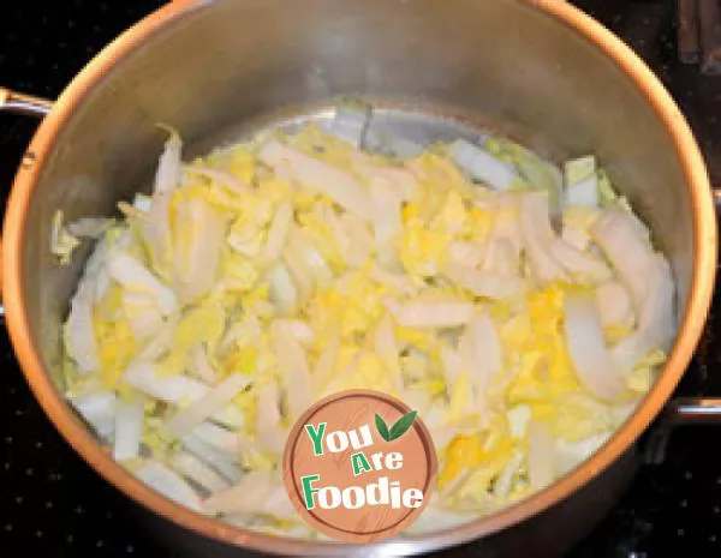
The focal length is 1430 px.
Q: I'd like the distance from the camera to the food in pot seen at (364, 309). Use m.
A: 0.508 m.
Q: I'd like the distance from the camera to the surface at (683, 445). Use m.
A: 0.510 m.
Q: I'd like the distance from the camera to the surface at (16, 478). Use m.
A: 0.518 m.
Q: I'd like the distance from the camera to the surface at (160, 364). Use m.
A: 0.499 m.
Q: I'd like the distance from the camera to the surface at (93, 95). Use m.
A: 0.507 m.
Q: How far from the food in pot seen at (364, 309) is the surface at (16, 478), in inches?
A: 5.5 in.
